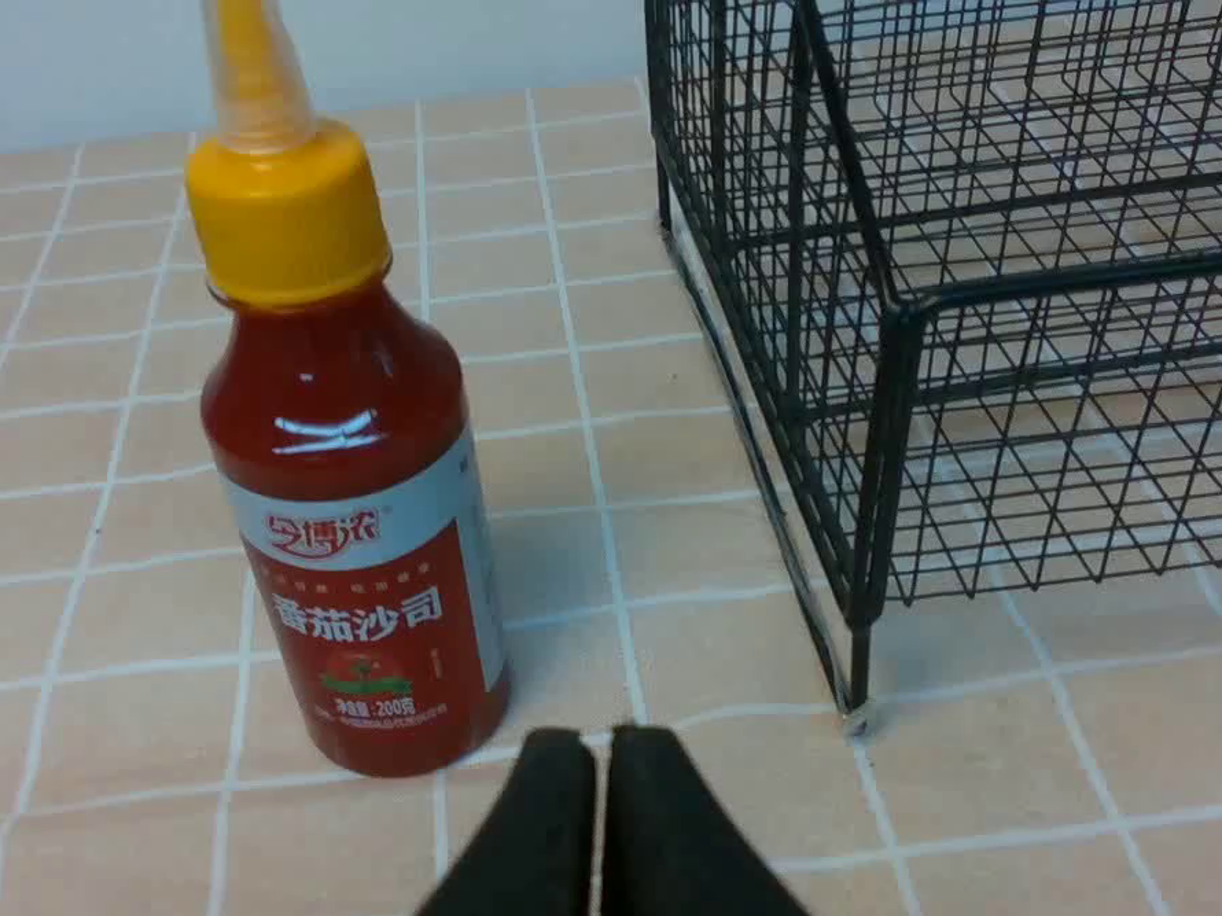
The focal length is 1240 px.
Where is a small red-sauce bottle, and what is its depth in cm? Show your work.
Position in the image: (349, 466)
Opposite edges: (200, 404), (460, 365)
Span in pixels = sqrt((460 - 200)^2 + (404 - 365)^2) = 263 px
Real span ≈ 4.8 cm
Depth = focal length * real span / span in pixels = 1240 * 4.8 / 263 = 22.6 cm
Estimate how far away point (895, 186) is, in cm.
45.4
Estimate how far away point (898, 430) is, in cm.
22.1
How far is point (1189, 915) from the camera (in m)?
0.249
